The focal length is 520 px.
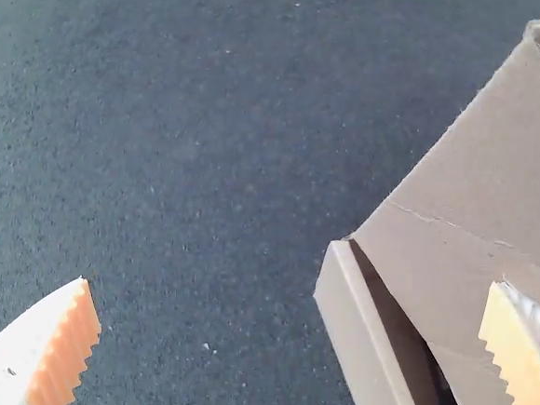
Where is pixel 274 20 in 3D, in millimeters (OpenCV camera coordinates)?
(2, -119, 319)

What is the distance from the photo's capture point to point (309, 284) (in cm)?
25.9

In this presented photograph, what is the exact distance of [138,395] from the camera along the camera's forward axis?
0.770ft

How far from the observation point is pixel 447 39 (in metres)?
0.321

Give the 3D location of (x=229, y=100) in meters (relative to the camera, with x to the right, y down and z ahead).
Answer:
(-0.024, -0.060, 0.296)

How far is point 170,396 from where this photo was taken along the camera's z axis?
0.773 ft

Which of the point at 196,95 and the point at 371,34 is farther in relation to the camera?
the point at 371,34

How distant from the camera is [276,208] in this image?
27.3cm

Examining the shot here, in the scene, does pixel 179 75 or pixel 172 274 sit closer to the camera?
pixel 172 274

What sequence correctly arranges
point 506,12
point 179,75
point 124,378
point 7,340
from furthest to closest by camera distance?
1. point 506,12
2. point 179,75
3. point 124,378
4. point 7,340

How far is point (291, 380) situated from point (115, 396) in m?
0.091

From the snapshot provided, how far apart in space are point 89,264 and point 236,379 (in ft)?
0.321

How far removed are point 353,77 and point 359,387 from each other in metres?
0.182

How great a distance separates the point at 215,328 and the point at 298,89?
5.73 inches

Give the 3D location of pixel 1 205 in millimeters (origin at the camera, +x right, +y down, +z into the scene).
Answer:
(-162, 1, 268)

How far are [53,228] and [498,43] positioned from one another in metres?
0.319

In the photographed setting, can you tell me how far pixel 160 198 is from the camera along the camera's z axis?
0.893ft

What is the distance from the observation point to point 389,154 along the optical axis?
0.286 metres

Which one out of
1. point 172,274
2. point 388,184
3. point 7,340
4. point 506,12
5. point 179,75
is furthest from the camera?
point 506,12

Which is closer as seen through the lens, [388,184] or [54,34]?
[388,184]

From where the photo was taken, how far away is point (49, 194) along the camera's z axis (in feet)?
0.891

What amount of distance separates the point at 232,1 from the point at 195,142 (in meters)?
0.112

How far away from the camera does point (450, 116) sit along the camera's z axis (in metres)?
0.298
